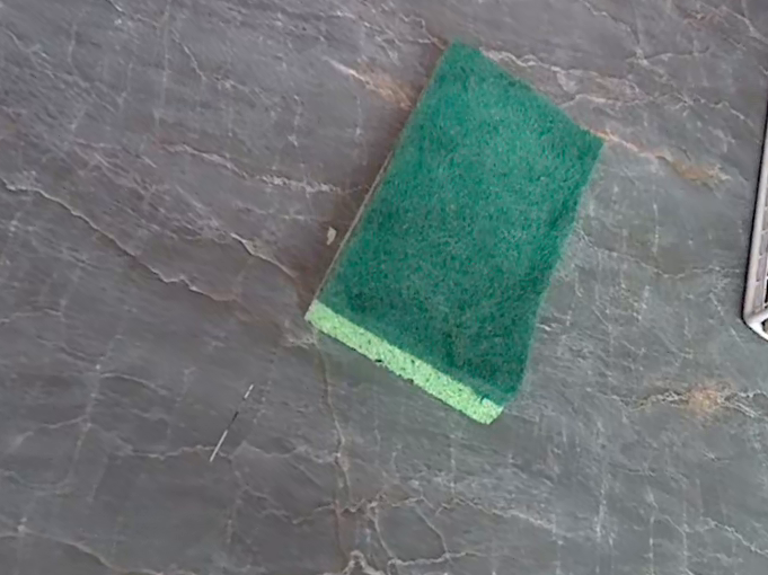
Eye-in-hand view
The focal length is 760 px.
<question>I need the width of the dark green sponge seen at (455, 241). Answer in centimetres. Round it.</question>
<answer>7</answer>
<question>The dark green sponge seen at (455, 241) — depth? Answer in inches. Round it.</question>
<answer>10</answer>
